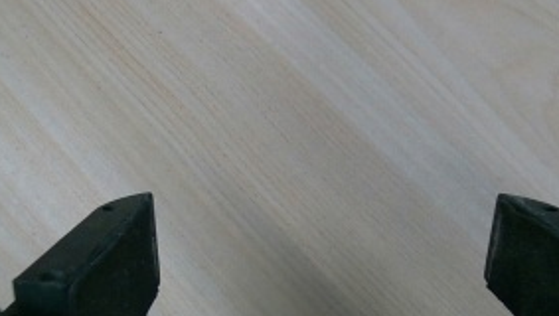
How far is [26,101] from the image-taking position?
6.23 inches

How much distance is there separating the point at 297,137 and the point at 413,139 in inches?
1.61

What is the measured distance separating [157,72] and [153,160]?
0.110 feet

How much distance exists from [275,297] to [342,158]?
5.2cm

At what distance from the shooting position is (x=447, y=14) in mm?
163

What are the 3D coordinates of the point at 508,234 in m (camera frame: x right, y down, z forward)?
(0.048, 0.016, 0.089)

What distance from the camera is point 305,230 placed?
0.143m

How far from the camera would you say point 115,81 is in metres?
0.160

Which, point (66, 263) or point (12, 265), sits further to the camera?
point (12, 265)

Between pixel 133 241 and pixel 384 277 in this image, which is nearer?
pixel 133 241

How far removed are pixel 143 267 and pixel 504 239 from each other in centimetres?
7.6

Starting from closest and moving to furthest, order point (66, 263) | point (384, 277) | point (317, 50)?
point (66, 263) < point (384, 277) < point (317, 50)

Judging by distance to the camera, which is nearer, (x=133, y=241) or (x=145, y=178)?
(x=133, y=241)

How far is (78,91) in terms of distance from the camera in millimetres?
159

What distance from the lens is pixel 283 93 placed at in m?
0.156

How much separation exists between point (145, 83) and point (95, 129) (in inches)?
0.94

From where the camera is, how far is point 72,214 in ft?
0.481

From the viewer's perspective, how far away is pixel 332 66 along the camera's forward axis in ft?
0.521

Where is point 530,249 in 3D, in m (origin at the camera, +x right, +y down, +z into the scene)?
(0.049, 0.018, 0.082)

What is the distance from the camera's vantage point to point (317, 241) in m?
0.142

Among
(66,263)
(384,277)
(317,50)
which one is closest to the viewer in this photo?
(66,263)

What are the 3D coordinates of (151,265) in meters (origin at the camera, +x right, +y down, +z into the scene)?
(-0.027, 0.023, 0.090)

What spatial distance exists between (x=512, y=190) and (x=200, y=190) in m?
0.107
